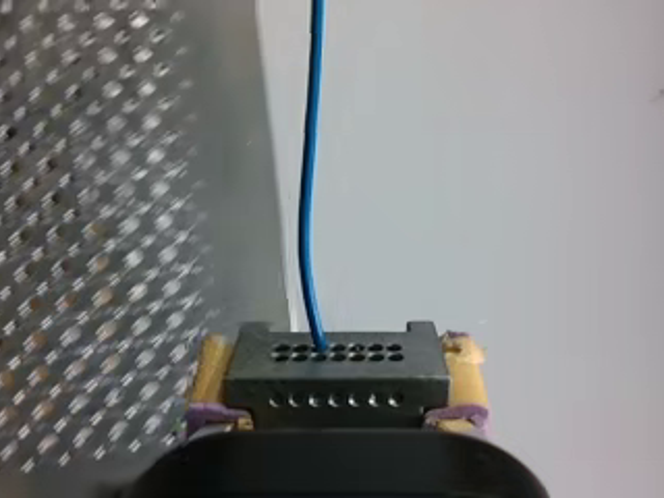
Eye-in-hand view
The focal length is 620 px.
Point [588, 50] closer than point [175, 88]? Reply YES or NO.
Answer: NO
Please estimate how far point [135, 245] lies from point [229, 335]. (Unit: m) Roughly is fine. Leave out the unit.
Answer: 0.08
Give the depth of point [142, 204] relative to the camera. (Unit: m) Roughly is fine. Leave out the unit.
Answer: 0.38
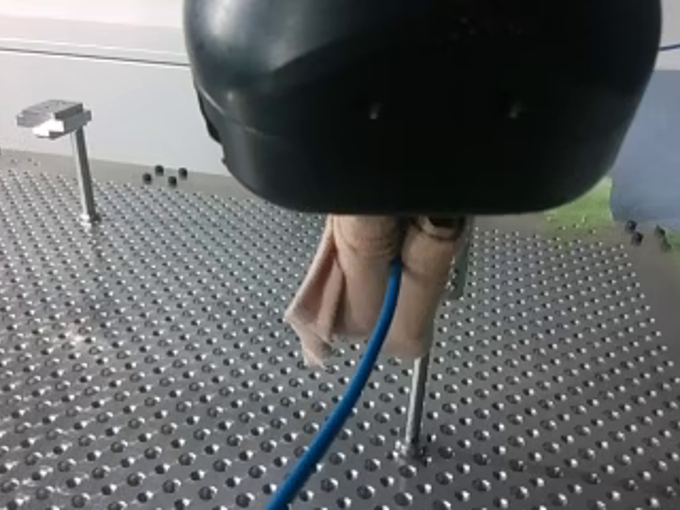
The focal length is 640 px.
The perforated bench at [105, 404] closer than point [41, 66]? Reply YES or NO.
Answer: YES
Please estimate how far point [103, 230] lies from the thin post at [413, 409]. (Unit: m) Roughly is fine. Leave out the unit.
Answer: 0.38
Give the depth of point [171, 328] relative to the camera. (Unit: m) Roughly is fine. Leave out the unit.
Answer: 0.47
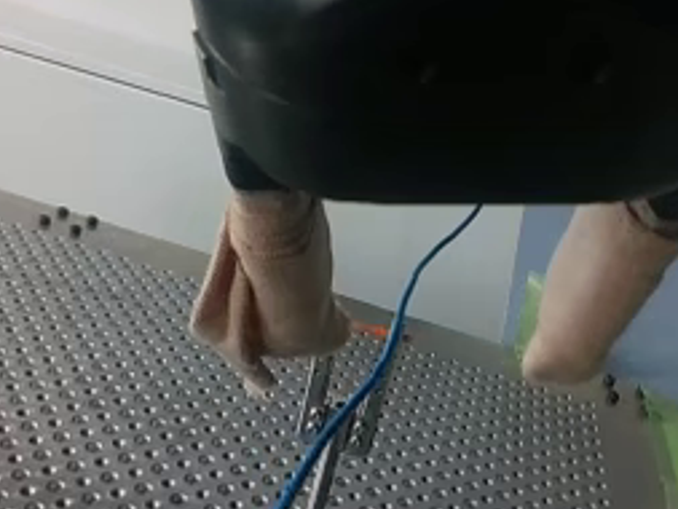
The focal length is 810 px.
Point [178, 226] closer than point [79, 440]? Reply YES or NO.
Answer: NO
Please estimate how far point [213, 483] lies from point [178, 226]. (Unit: m) Roughly is fine. Leave out the unit.
Answer: 0.83
Give the depth of point [164, 494] relative to the camera. (Unit: m) Roughly is fine. Leave out the unit.
Answer: 0.45
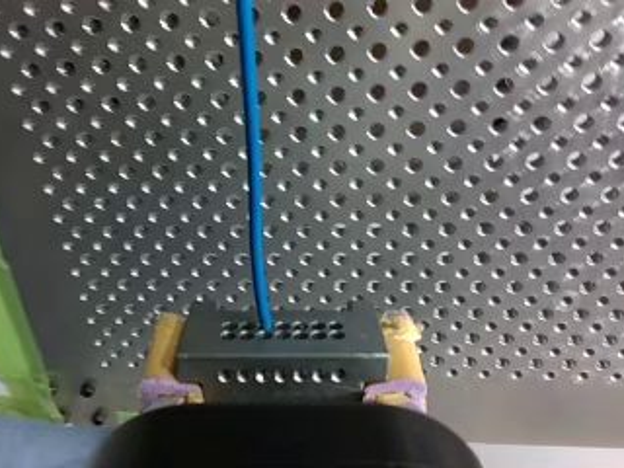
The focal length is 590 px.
Point [379, 143] closer than point [527, 398]? Reply YES or NO.
Answer: YES
Please estimate how far point [100, 24] lies from point [527, 398]. (Unit: m) Roughly is fine. Leave out the unit.
Answer: 0.35
Give the depth of point [457, 71] relative to the camera. (Unit: m) Roughly is fine. Leave out the unit.
Answer: 0.29
